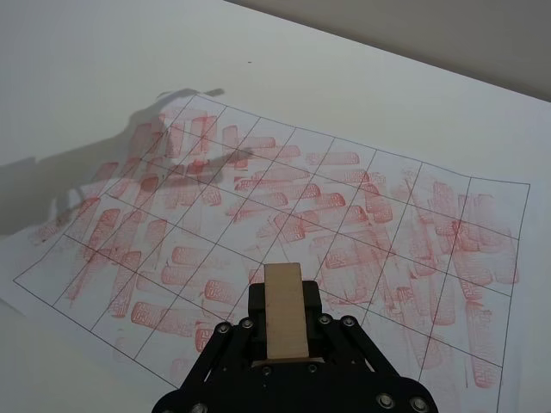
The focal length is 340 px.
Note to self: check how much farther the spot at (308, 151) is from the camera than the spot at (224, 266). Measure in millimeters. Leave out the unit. 46
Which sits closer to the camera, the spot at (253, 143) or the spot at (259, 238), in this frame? spot at (259, 238)
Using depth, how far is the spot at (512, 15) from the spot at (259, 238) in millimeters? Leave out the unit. 246
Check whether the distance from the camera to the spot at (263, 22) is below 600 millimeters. Yes.
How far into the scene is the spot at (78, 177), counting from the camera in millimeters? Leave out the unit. 251
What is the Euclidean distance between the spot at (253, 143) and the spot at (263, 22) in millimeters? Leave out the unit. 169
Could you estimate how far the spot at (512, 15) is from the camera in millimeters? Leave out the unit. 245
